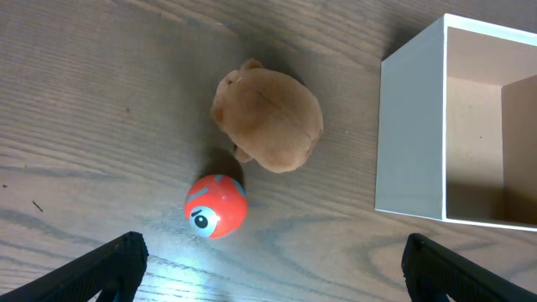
Splitting the photo down the middle, which half would be safe to throw away if the box at (x=457, y=159) is needed, right or left?
A. right
B. left
B
Gust hitting the box at (x=457, y=159) on its outward-facing side: would it move left or right in the photo?
A. left
B. right
A
With y growing downward, would a filter keeping objects whose y is smaller than the y of the orange ball keep the brown plush toy?
A. no
B. yes
B
